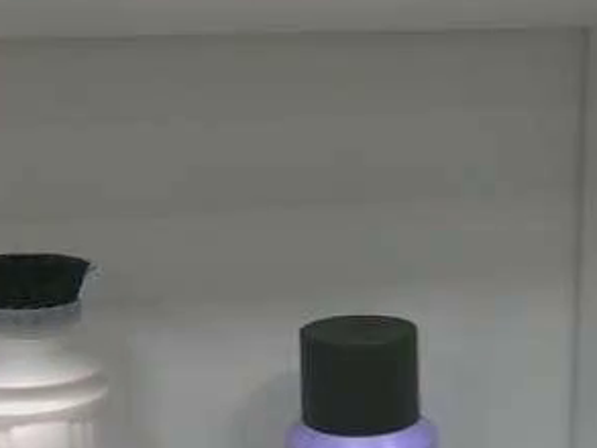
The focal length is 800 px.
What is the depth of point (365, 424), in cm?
21.6
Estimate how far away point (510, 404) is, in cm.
28.4
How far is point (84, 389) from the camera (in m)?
0.198
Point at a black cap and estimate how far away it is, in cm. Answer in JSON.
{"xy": [355, 357], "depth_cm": 21.3}
